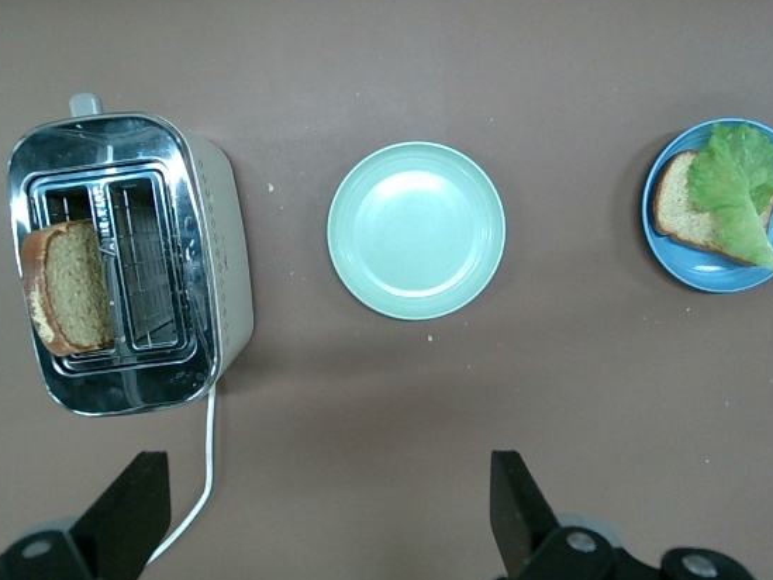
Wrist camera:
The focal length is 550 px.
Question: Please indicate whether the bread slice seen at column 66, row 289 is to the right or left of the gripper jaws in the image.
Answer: left

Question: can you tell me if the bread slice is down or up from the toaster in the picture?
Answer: down

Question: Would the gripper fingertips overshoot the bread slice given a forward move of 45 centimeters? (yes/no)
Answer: Yes.

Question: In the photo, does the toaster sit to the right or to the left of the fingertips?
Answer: left

